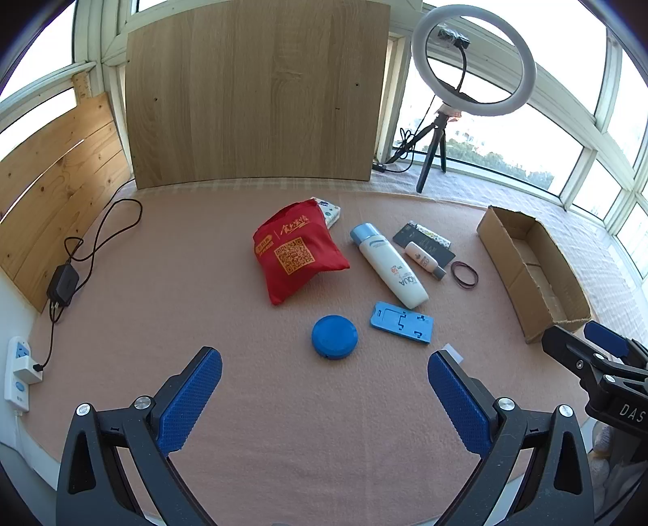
(1) Where along the depth axis is the wooden board at pixel (255,93), counting from the camera, in cm?
Solution: 36.3 cm
(2) Where along the depth axis is the round blue case at pixel (334,337), counting from the camera, in cm?
Solution: 26.0 cm
(3) Where along the depth axis is the red pouch at pixel (298,255), counting from the camera, in cm?
Solution: 28.2 cm
(4) Where along the depth axis is the blue phone stand at pixel (401,323), counting from the camera, in cm?
Solution: 28.4 cm
(5) Where along the depth axis is the small white bottle at pixel (425,260), counting from the camera, in cm?
Solution: 34.1 cm
